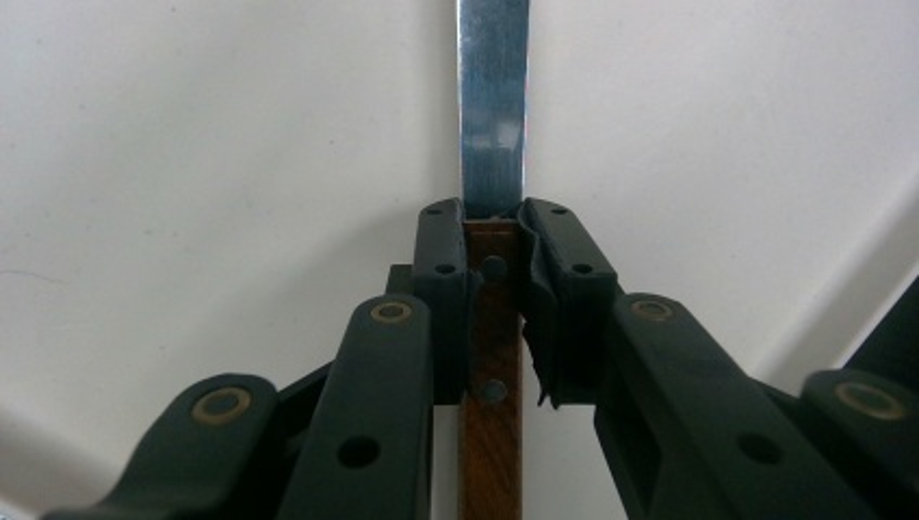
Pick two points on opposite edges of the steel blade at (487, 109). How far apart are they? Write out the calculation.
True size ≈ 1.3 cm
Opposite edges: (460, 109), (523, 109)
Apparent size = 523 - 460 = 63 px
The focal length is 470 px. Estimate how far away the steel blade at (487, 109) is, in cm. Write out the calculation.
Distance = focal length · true size / apparent size = 470 · 1.3 / 63 = 9.7 cm
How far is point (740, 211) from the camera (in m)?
0.13
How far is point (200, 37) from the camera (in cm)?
9.5
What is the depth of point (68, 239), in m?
0.10
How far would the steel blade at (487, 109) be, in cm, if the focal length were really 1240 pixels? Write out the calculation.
Distance = focal length · true size / apparent size = 1240 · 1.3 / 63 = 25.6 cm
